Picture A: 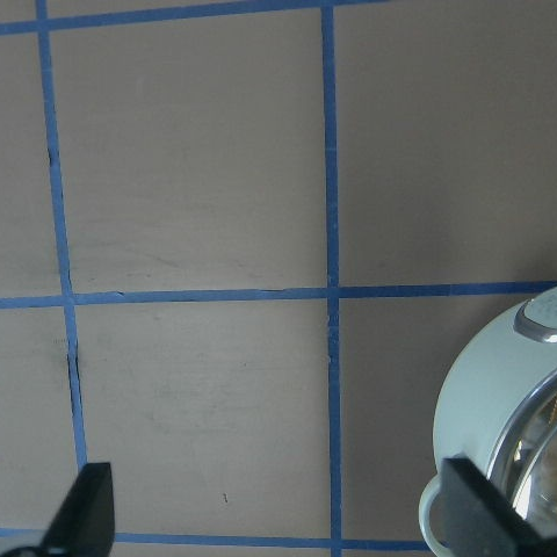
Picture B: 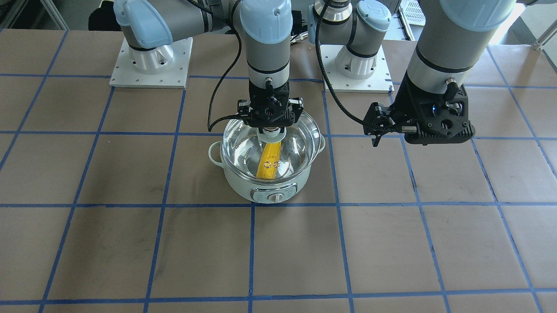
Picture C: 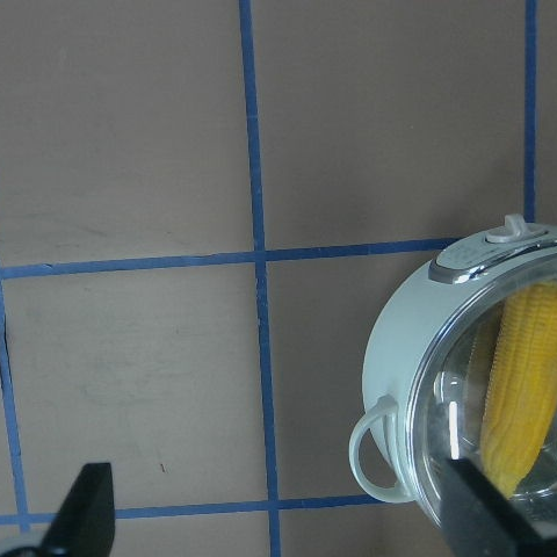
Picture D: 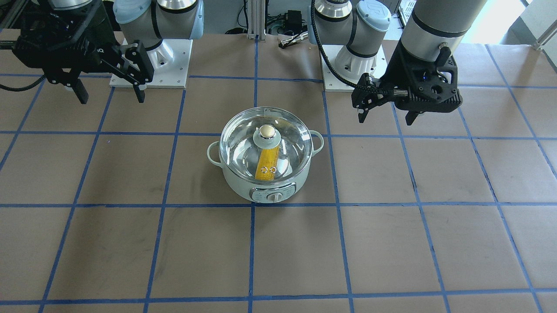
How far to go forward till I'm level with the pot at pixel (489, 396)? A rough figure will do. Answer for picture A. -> 20 cm more.
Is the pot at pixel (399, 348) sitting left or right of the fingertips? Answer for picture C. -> Easy: right.
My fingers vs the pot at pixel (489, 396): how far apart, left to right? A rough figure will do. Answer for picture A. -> I'd say 16 cm right.
